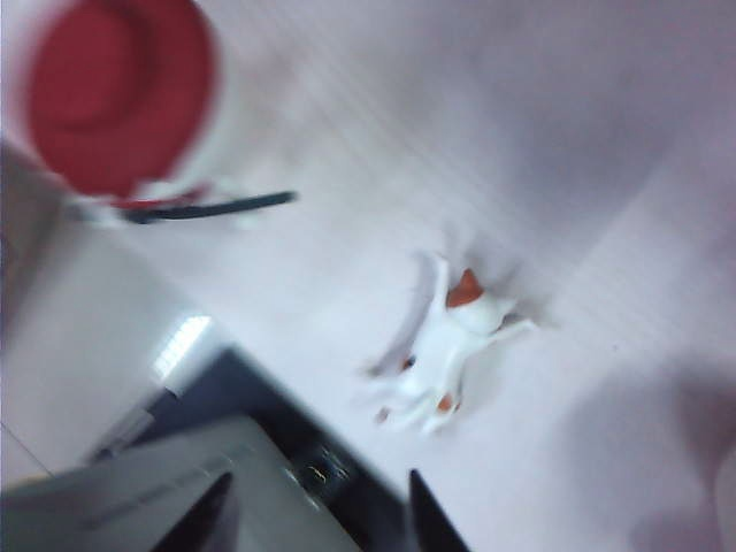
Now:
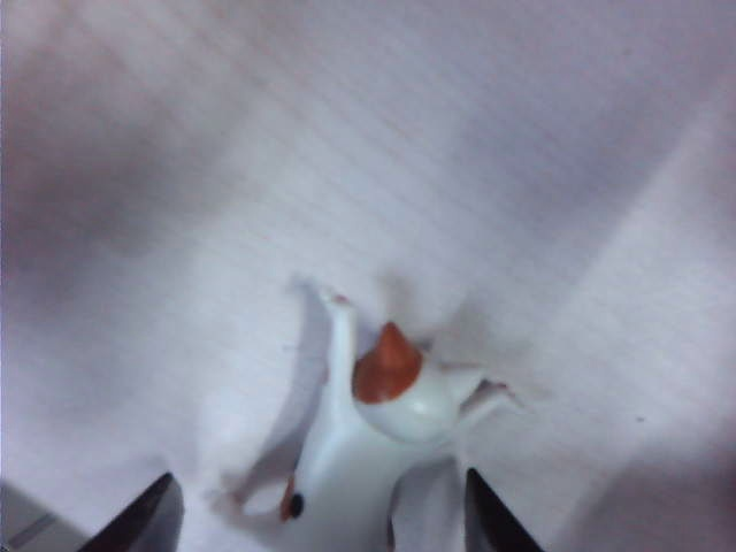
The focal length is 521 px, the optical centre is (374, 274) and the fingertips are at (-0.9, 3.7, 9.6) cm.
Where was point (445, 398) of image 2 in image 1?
[495, 309]
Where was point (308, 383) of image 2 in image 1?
[419, 308]
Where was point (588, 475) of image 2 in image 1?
[581, 379]
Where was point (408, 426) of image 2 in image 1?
[473, 321]
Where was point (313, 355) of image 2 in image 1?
[423, 294]
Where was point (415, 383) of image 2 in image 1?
[479, 298]
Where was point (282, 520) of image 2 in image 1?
[402, 367]
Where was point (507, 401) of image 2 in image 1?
[534, 326]
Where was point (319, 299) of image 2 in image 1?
[429, 262]
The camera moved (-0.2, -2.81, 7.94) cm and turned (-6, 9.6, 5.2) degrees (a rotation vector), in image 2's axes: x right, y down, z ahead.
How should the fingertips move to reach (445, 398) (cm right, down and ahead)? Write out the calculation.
Match in image 1: (495, 309)
Lens distortion: small
Without the rotation = (495, 309) rotated by (6, -9.6, -5.2) degrees = (406, 247)
Parallax in y = 247 - 398 = -151 px
Pixels from centre = 247 - 274 = -27 px
Depth = (focal length * move down - pixels from centre * move ahead) / parallax = (521 * (-2.81) - (-27) * 7.94) / (-151) = (-1464.01 - (-214.38)) / (-151) = -1249.63 / (-151) = 8.3 cm
Right of the camera = (x - centre x) * depth / focal length = (445 - 374) * 8.3 / 521 = 1.1 cm
Down from the camera = (y - centre y) * depth / focal length = (398 - 274) * 8.3 / 521 = 2.0 cm
From the fingertips = (right, down, depth) - fingertips = (1.1, 2.0, 8.3) - (-0.9, 3.7, 9.6) = (2.0, -1.7, -1.3) cm
Between the fingers? no
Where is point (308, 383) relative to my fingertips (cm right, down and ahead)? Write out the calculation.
Match in image 1: (419, 308)
Lens distortion: small
Without the rotation = (419, 308) rotated by (6, -9.6, -5.2) degrees = (332, 253)
Parallax in y = 253 - 383 = -130 px
Pixels from centre = 253 - 274 = -21 px
Depth = (focal length * move down - pixels from centre * move ahead) / parallax = (521 * (-2.81) - (-21) * 7.94) / (-130) = (-1464.01 - (-166.74)) / (-130) = -1297.27 / (-130) = 10.0 cm
Right of the camera = (x - centre x) * depth / focal length = (308 - 374) * 10.0 / 521 = -1.3 cm
Down from the camera = (y - centre y) * depth / focal length = (383 - 274) * 10.0 / 521 = 2.1 cm
From the fingertips = (right, down, depth) - fingertips = (-1.3, 2.1, 10.0) - (-0.9, 3.7, 9.6) = (-0.4, -1.6, 0.4) cm
Between the fingers? maybe
